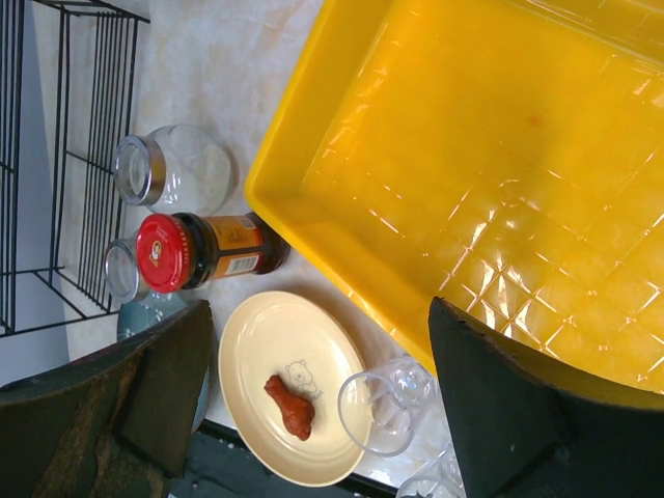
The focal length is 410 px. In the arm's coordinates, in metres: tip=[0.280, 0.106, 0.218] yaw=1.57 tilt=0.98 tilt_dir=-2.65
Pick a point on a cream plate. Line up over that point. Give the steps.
Cream plate: pixel (277, 332)
Spot straight below the gripper: (476, 268)
Offset right in the image ≈ -0.205 m
Offset up in the image ≈ -0.080 m
Image right, in the arm's axes = (cos(yaw), sin(yaw)) = (cos(1.57), sin(1.57)) = (0.001, 1.000)
Image up, in the arm's axes = (-sin(yaw), cos(yaw)) = (-1.000, 0.001)
Move = offset right × image right + offset up × image up = -0.205 × (0.001, 1.000) + (-0.080) × (-1.000, 0.001) = (0.080, -0.205) m
Goal = tip + move = (0.280, 0.106) + (0.080, -0.205) = (0.360, -0.099) m
Distance to move = √(0.080² + (-0.205)²) = 0.220 m
Already lined up (within 0.02 m)? 0.220 ≥ 0.02, so no
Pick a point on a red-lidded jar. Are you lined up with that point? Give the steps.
Red-lidded jar: pixel (185, 249)
Spot straight below the gripper: (476, 268)
Offset right in the image ≈ -0.187 m
Offset up in the image ≈ 0.013 m
Image right, in the arm's axes = (cos(yaw), sin(yaw)) = (cos(1.57), sin(1.57)) = (0.001, 1.000)
Image up, in the arm's axes = (-sin(yaw), cos(yaw)) = (-1.000, 0.001)
Move = offset right × image right + offset up × image up = -0.187 × (0.001, 1.000) + 0.013 × (-1.000, 0.001) = (-0.013, -0.187) m
Goal = tip + move = (0.280, 0.106) + (-0.013, -0.187) = (0.267, -0.081) m
Distance to move = √((-0.013)² + (-0.187)²) = 0.187 m
Lined up (within 0.02 m)? 0.187 ≥ 0.02, so no
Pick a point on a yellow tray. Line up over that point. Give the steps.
Yellow tray: pixel (462, 150)
Spot straight below the gripper: (476, 268)
Offset right in the image ≈ -0.011 m
Offset up in the image ≈ 0.091 m
Image right, in the arm's axes = (cos(yaw), sin(yaw)) = (cos(1.57), sin(1.57)) = (0.001, 1.000)
Image up, in the arm's axes = (-sin(yaw), cos(yaw)) = (-1.000, 0.001)
Move = offset right × image right + offset up × image up = -0.011 × (0.001, 1.000) + 0.091 × (-1.000, 0.001) = (-0.091, -0.011) m
Goal = tip + move = (0.280, 0.106) + (-0.091, -0.011) = (0.189, 0.095) m
Distance to move = √((-0.091)² + (-0.011)²) = 0.092 m
Already lined up (within 0.02 m)? 0.092 ≥ 0.02, so no
